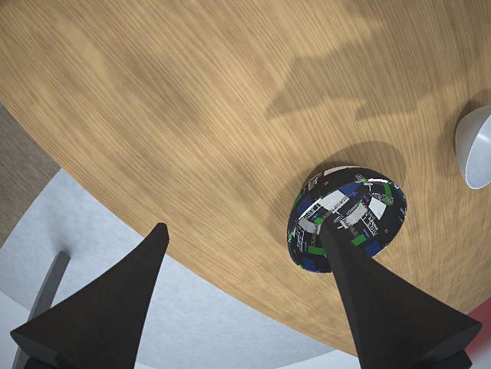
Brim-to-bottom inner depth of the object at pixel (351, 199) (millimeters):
52mm
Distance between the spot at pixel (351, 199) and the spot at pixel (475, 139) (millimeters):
152mm
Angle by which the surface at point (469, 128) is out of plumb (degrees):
26 degrees
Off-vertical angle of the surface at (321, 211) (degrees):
90 degrees
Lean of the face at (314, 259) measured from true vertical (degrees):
13 degrees
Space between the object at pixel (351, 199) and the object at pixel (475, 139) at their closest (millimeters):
86mm
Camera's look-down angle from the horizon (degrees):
55 degrees
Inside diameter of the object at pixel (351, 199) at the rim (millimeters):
117mm
